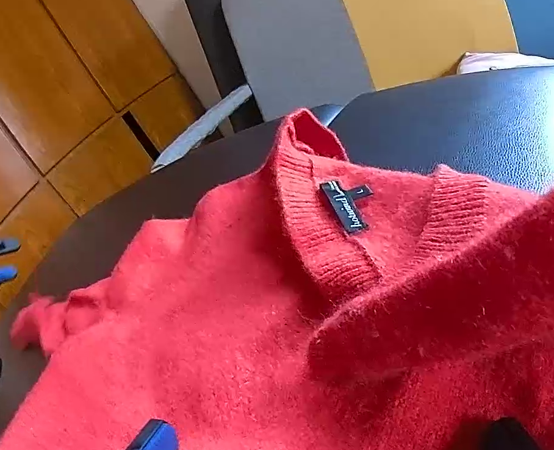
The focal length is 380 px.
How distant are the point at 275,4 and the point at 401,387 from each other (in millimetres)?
1101

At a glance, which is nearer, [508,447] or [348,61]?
[508,447]

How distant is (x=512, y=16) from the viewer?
65.1 cm

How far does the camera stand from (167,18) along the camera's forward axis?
1.322 m

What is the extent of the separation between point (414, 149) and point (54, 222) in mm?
1163

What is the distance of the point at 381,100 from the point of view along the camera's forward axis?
0.393m

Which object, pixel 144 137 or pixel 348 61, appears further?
pixel 144 137

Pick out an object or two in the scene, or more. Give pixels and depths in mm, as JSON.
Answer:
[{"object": "grey armrest", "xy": [203, 126], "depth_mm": 1000}]

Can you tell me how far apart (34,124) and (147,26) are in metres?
0.635

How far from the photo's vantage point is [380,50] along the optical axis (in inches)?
34.98

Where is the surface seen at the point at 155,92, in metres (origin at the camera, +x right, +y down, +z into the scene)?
(-0.499, -0.556, 1.425)

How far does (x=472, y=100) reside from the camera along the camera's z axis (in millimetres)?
293

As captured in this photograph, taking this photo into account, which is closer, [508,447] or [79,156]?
[508,447]

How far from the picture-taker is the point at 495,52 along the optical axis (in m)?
0.733

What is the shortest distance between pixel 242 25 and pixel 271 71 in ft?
0.603

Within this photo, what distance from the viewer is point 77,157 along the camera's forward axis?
116.1 centimetres

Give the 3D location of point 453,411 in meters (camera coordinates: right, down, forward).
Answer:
(0.054, 0.056, 0.095)

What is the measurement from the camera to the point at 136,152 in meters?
1.355
